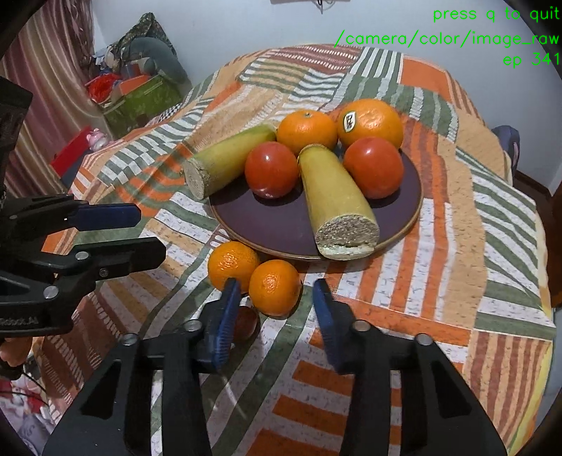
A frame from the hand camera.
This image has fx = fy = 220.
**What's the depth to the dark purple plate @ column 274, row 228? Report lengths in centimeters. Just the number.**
16

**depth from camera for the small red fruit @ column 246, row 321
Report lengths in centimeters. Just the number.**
12

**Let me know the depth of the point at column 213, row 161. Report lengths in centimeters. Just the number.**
16

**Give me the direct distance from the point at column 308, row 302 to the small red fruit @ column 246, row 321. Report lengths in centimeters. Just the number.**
4

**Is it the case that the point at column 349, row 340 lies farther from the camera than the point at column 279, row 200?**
No

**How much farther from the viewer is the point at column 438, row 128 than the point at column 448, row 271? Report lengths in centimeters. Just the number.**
12

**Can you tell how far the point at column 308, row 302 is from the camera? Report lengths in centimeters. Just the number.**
13

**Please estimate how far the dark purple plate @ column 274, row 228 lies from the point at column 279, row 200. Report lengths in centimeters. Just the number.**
3

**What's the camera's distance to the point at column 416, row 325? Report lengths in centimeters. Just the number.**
11

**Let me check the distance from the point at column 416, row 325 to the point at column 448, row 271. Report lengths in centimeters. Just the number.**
4

